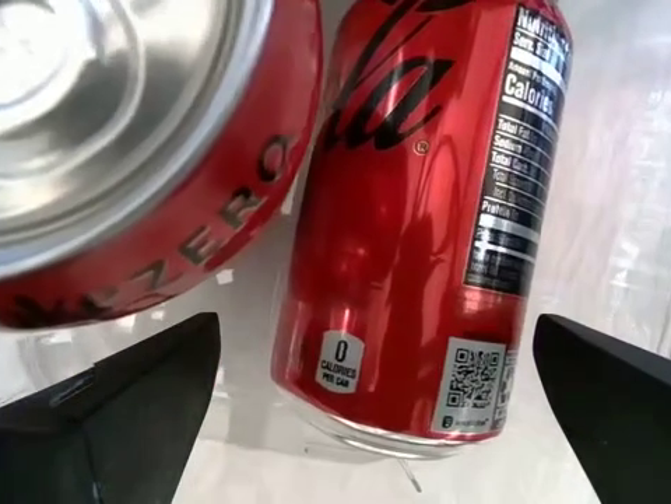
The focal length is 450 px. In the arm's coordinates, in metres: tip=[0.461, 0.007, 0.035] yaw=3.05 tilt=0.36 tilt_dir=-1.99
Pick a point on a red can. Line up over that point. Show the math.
Red can: at (396, 349)
Where the gripper would land: (363, 335)
Error right in the picture ≈ 0.002 m
Error up in the picture ≈ 0.001 m
Picture right, in the arm's axes = (cos(yaw), sin(yaw)) = (cos(3.05), sin(3.05)) = (-0.996, 0.091)
Picture up, in the arm's axes = (-sin(yaw), cos(yaw)) = (-0.091, -0.996)
Move = error right × picture right + error up × picture up = 0.002 × (-0.996, 0.091) + 0.001 × (-0.091, -0.996) = (-0.002, -0.001) m
Target = tip + move = (0.461, 0.007) + (-0.002, -0.001) = (0.459, 0.006) m
Distance to move = √((-0.002)² + (-0.001)²) = 0.002 m
Lined up already (within 0.02 m)? 0.002 < 0.02, so yes
